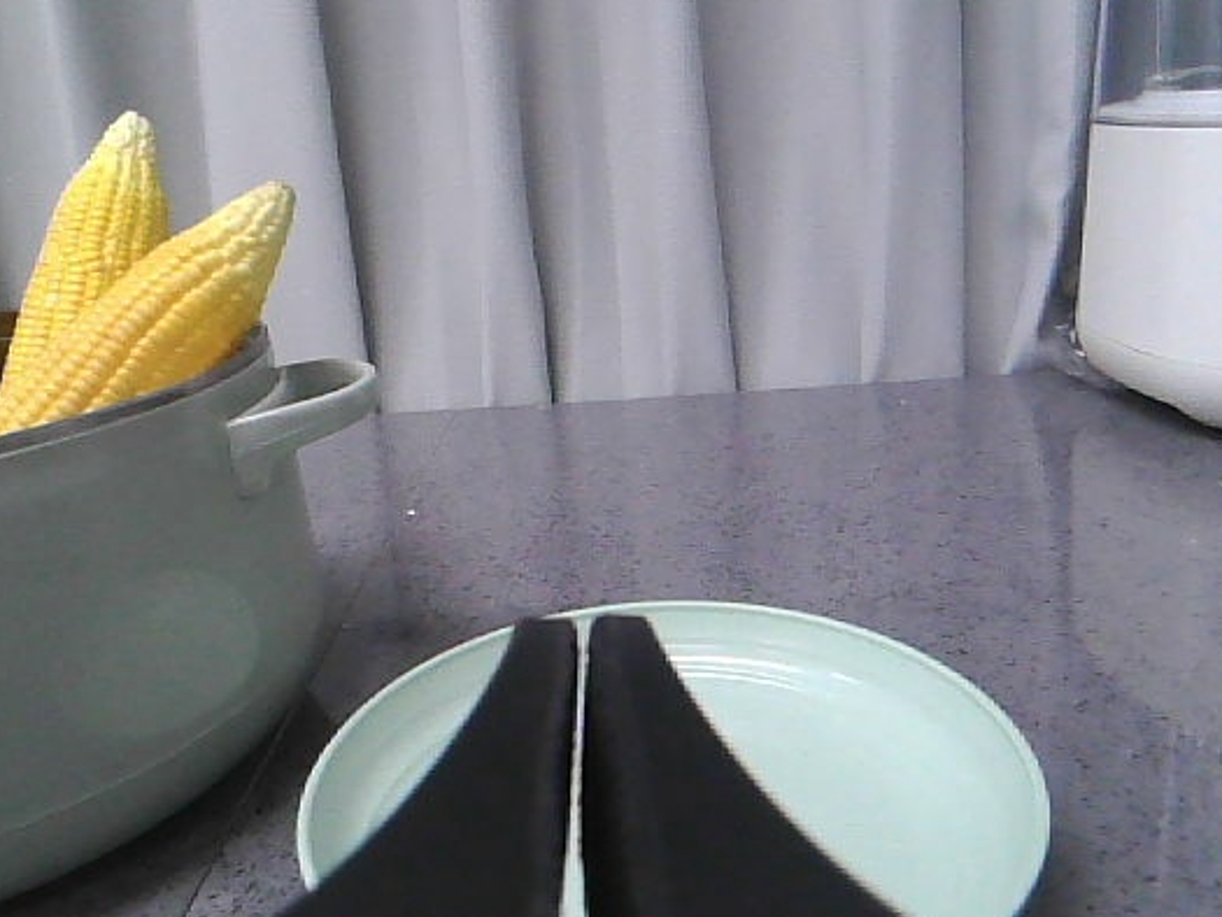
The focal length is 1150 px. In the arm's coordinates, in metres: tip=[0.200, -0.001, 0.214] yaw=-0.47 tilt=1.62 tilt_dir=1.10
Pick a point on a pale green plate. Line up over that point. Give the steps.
Pale green plate: at (864, 752)
Spot straight below the gripper: below the image
Gap right in the image ≈ 0.080 m
Gap up in the image ≈ 0.191 m
Image right, in the arm's axes = (cos(yaw), sin(yaw)) = (cos(-0.47), sin(-0.47)) = (0.892, -0.453)
Image up, in the arm's axes = (-sin(yaw), cos(yaw)) = (0.453, 0.892)
Move = gap right · image right + gap up · image up = 0.080 · (0.892, -0.453) + 0.191 · (0.453, 0.892) = (0.158, 0.134) m
Target = tip + move = (0.200, -0.001) + (0.158, 0.134) = (0.358, 0.133) m
Length of the move = √(0.158² + 0.134²) = 0.207 m
Lined up already (within 0.02 m)? 0.207 ≥ 0.02, so no
